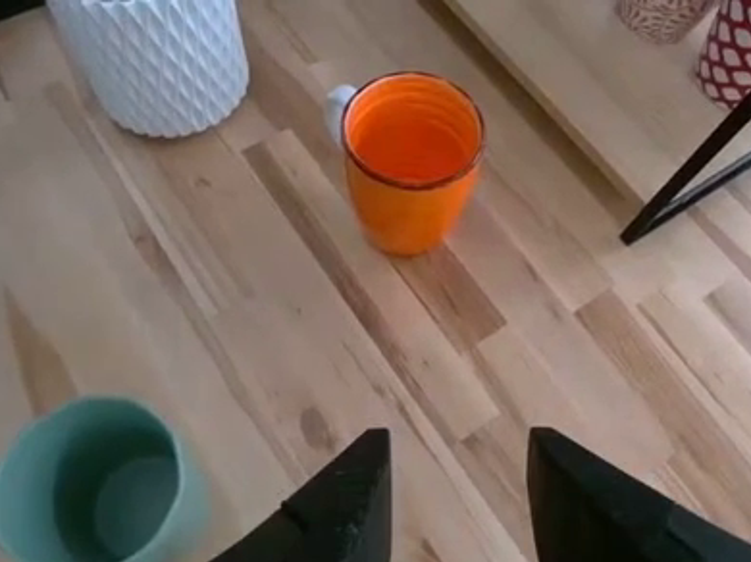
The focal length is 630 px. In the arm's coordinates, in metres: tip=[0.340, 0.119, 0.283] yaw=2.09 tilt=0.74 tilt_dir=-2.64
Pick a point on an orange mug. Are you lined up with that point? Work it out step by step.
Orange mug: at (413, 158)
Spot straight below the gripper: (420, 558)
Offset right in the image ≈ -0.005 m
Offset up in the image ≈ 0.257 m
Image right, in the arm's axes = (cos(yaw), sin(yaw)) = (cos(2.09), sin(2.09)) = (-0.496, 0.868)
Image up, in the arm's axes = (-sin(yaw), cos(yaw)) = (-0.868, -0.496)
Move = offset right * image right + offset up * image up = -0.005 * (-0.496, 0.868) + 0.257 * (-0.868, -0.496) = (-0.221, -0.132) m
New position = tip + move = (0.340, 0.119) + (-0.221, -0.132) = (0.119, -0.013) m
Distance to move = sqrt((-0.221)^2 + (-0.132)^2) = 0.257 m
Lined up (within 0.02 m)? 0.257 >= 0.02, so no
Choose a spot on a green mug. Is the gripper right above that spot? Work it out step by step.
Green mug: at (87, 489)
Spot straight below the gripper: (420, 558)
Offset right in the image ≈ -0.196 m
Offset up in the image ≈ 0.036 m
Image right, in the arm's axes = (cos(yaw), sin(yaw)) = (cos(2.09), sin(2.09)) = (-0.496, 0.868)
Image up, in the arm's axes = (-sin(yaw), cos(yaw)) = (-0.868, -0.496)
Move = offset right * image right + offset up * image up = -0.196 * (-0.496, 0.868) + 0.036 * (-0.868, -0.496) = (0.066, -0.188) m
New position = tip + move = (0.340, 0.119) + (0.066, -0.188) = (0.406, -0.069) m
Distance to move = sqrt(0.066^2 + (-0.188)^2) = 0.199 m
Lined up (within 0.02 m)? 0.199 >= 0.02, so no
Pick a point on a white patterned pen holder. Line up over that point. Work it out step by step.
White patterned pen holder: at (151, 56)
Spot straight below the gripper: (420, 558)
Offset right in the image ≈ -0.179 m
Offset up in the image ≈ 0.308 m
Image right, in the arm's axes = (cos(yaw), sin(yaw)) = (cos(2.09), sin(2.09)) = (-0.496, 0.868)
Image up, in the arm's axes = (-sin(yaw), cos(yaw)) = (-0.868, -0.496)
Move = offset right * image right + offset up * image up = -0.179 * (-0.496, 0.868) + 0.308 * (-0.868, -0.496) = (-0.179, -0.308) m
New position = tip + move = (0.340, 0.119) + (-0.179, -0.308) = (0.161, -0.189) m
Distance to move = sqrt((-0.179)^2 + (-0.308)^2) = 0.356 m
Already lined up (within 0.02 m)? 0.356 >= 0.02, so no
